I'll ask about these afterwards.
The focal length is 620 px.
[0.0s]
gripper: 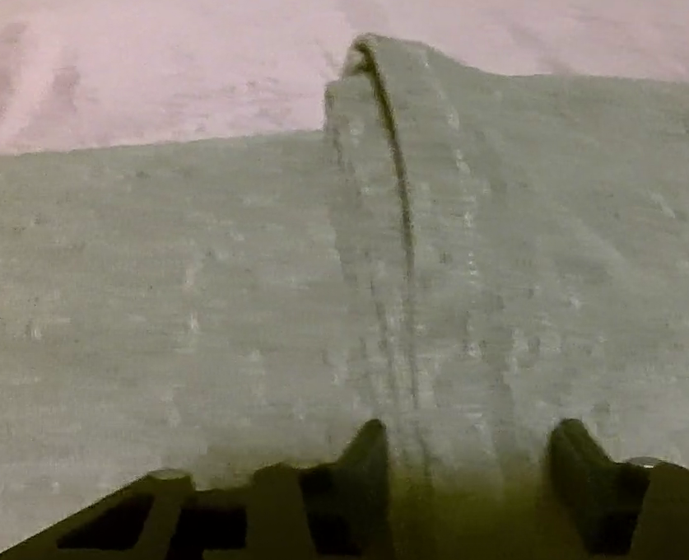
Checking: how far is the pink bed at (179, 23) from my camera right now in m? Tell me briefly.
Its depth is about 0.276 m.
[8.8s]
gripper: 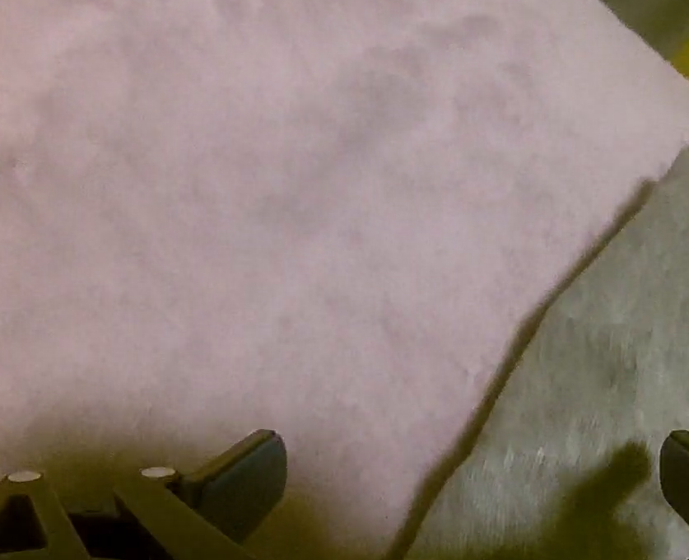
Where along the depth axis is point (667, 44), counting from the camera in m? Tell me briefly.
Estimated at 0.926 m.
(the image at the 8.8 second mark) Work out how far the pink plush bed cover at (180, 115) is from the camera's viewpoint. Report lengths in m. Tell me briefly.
Roughly 0.228 m.
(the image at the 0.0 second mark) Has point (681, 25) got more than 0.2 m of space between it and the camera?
yep
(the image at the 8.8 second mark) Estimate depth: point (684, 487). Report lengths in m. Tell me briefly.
Roughly 0.116 m from the viewpoint.
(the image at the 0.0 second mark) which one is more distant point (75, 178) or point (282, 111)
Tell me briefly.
That's point (282, 111).
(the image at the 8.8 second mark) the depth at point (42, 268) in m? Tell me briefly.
Roughly 0.182 m from the viewpoint.
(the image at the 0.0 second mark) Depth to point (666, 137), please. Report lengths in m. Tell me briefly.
Approximately 0.216 m.
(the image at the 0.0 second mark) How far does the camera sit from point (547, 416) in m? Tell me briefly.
The camera is 0.146 m from point (547, 416).
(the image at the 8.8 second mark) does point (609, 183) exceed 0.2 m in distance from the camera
yep
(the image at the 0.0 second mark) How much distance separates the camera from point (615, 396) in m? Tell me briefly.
Close to 0.152 m.
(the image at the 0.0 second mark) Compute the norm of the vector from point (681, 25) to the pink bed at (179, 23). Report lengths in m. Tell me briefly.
Roughly 0.278 m in a straight line.
